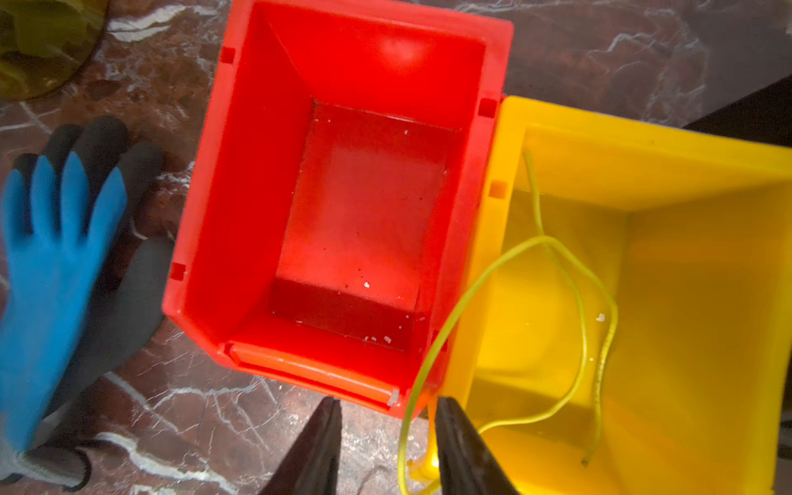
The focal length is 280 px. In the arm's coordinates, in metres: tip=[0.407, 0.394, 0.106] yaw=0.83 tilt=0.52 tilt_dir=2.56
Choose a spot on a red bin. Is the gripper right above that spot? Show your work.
Red bin: at (257, 172)
Where the gripper would land: (401, 338)
Error right in the image ≈ -0.076 m
Error up in the image ≈ 0.092 m
Image right, in the arm's axes = (cos(yaw), sin(yaw)) = (cos(0.83), sin(0.83)) = (0.675, 0.738)
Image up, in the arm's axes = (-sin(yaw), cos(yaw)) = (-0.738, 0.675)
Move = error right * image right + error up * image up = -0.076 * (0.675, 0.738) + 0.092 * (-0.738, 0.675) = (-0.119, 0.006) m
Target = tip + move = (0.407, 0.394) + (-0.119, 0.006) = (0.288, 0.400) m
Distance to move = sqrt((-0.119)^2 + 0.006^2) = 0.119 m
Lined up (within 0.02 m)? 0.119 >= 0.02, so no
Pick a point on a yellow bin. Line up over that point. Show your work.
Yellow bin: at (642, 133)
Where the gripper would land: (401, 338)
Error right in the image ≈ 0.095 m
Error up in the image ≈ 0.093 m
Image right, in the arm's axes = (cos(yaw), sin(yaw)) = (cos(0.83), sin(0.83)) = (0.675, 0.738)
Image up, in the arm's axes = (-sin(yaw), cos(yaw)) = (-0.738, 0.675)
Move = error right * image right + error up * image up = 0.095 * (0.675, 0.738) + 0.093 * (-0.738, 0.675) = (-0.005, 0.133) m
Target = tip + move = (0.407, 0.394) + (-0.005, 0.133) = (0.402, 0.527) m
Distance to move = sqrt((-0.005)^2 + 0.133^2) = 0.133 m
Lined up to begin with (within 0.02 m)? 0.133 >= 0.02, so no
